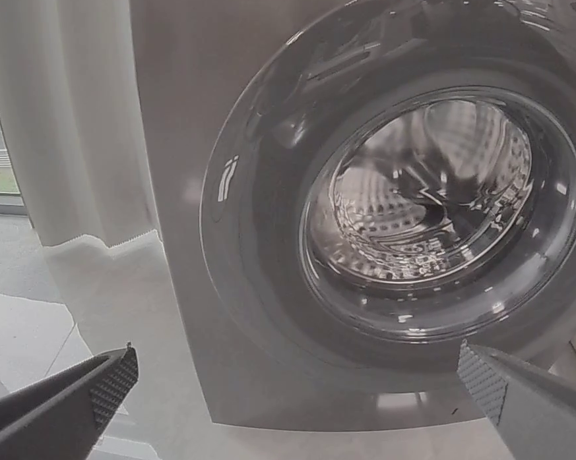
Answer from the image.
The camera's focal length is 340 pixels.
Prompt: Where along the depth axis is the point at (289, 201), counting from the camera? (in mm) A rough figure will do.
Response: 303 millimetres

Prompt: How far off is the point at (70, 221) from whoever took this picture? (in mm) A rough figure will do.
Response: 1004 millimetres

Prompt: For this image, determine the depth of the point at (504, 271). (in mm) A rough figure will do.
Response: 405 millimetres

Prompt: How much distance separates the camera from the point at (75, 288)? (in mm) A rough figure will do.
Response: 894 millimetres

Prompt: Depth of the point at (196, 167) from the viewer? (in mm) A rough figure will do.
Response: 308 millimetres

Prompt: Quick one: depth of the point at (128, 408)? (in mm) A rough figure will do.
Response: 626 millimetres

